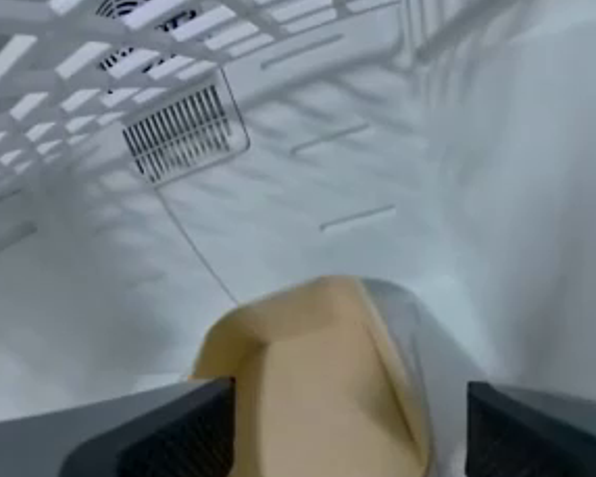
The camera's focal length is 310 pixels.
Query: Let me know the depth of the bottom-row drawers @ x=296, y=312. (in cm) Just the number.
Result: No bottom-row drawers visible
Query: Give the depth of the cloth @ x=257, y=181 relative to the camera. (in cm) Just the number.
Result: Not in this picture
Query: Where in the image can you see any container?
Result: x=311, y=425
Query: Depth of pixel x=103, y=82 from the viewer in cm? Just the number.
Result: 12.4
